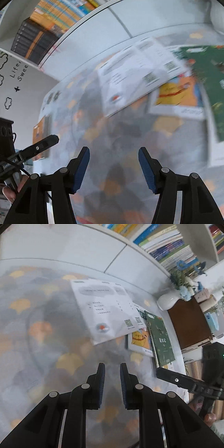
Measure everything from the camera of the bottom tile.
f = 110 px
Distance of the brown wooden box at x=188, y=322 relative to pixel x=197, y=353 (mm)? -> The distance is about 1140 mm.
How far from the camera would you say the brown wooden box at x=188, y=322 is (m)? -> I'd estimate 0.541 m.
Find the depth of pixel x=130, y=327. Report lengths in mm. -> Estimated at 327 mm.
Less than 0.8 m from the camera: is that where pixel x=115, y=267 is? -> yes
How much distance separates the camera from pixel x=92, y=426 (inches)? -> 6.3 in.
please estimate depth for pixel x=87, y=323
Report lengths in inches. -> Maybe 10.0 in.
